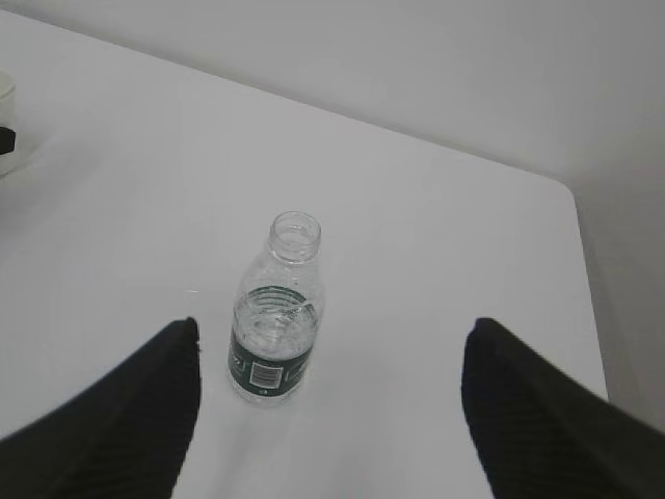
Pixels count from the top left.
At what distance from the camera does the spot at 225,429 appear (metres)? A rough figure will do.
0.37
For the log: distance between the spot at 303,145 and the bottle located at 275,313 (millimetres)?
350
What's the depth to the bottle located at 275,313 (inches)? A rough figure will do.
12
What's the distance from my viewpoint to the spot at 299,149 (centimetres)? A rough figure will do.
62
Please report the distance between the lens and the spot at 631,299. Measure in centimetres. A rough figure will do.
80
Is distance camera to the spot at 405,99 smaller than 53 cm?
No
